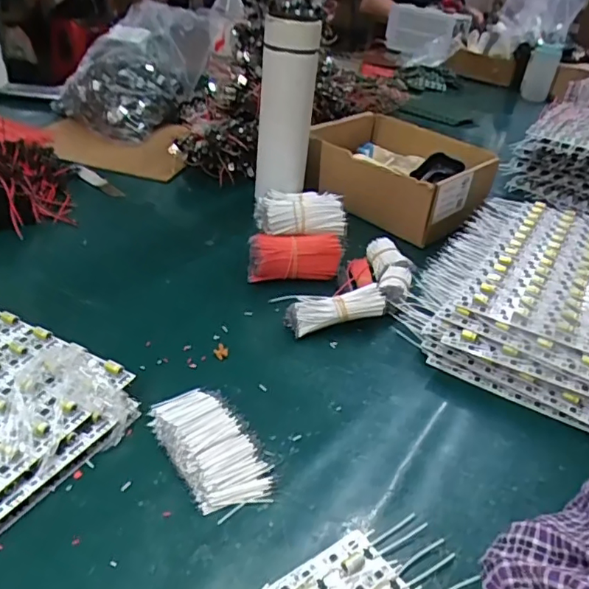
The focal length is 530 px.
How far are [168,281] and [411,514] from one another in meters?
0.315

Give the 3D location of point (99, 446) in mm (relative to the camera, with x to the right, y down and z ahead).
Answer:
(-131, 102, 358)

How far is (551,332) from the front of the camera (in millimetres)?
439

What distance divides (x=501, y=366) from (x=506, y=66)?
4.927 feet

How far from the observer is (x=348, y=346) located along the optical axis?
48.4cm

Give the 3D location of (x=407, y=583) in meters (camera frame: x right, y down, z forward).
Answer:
(0.064, 0.163, 0.300)

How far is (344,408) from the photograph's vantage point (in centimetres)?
41.5

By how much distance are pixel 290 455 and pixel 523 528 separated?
0.153 meters

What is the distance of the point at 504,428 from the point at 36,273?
0.462 m

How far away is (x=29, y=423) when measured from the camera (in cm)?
33.3

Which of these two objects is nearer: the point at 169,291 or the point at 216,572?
the point at 216,572

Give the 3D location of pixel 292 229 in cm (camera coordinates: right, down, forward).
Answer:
(-0.2, -6.8, 55.6)

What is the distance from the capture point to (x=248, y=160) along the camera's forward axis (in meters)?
0.763

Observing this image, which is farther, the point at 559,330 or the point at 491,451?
the point at 559,330

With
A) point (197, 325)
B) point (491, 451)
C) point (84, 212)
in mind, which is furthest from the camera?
point (84, 212)

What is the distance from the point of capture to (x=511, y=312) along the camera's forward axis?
0.458 metres

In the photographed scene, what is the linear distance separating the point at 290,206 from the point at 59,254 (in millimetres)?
253

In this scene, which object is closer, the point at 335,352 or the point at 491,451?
the point at 491,451

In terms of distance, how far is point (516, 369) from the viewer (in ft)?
1.429

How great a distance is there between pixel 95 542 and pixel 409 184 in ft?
1.595

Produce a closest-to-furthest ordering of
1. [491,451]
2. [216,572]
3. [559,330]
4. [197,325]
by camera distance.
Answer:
[216,572], [491,451], [559,330], [197,325]

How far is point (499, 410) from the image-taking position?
0.431 m

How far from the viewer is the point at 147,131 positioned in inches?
36.06
